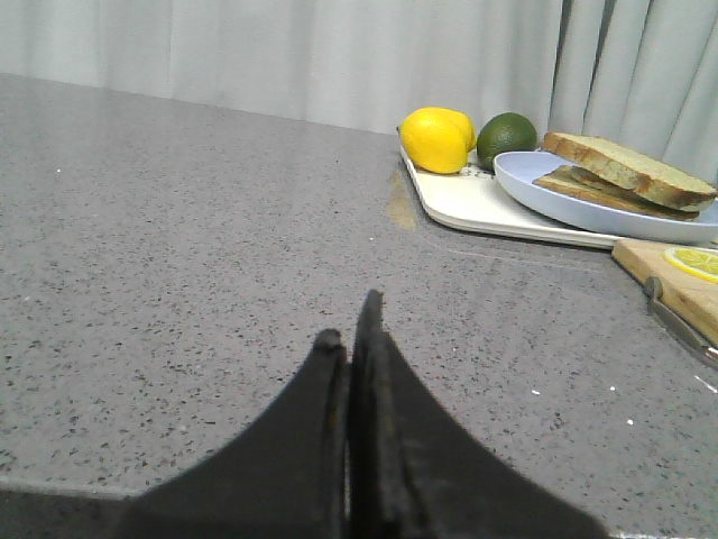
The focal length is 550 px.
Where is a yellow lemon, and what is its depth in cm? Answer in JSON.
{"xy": [432, 137], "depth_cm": 58.3}
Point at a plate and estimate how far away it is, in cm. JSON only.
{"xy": [519, 163], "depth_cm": 61.9}
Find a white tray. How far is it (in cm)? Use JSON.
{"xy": [467, 201], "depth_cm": 53.0}
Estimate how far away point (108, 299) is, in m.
0.286
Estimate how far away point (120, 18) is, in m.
0.706
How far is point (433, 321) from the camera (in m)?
0.315
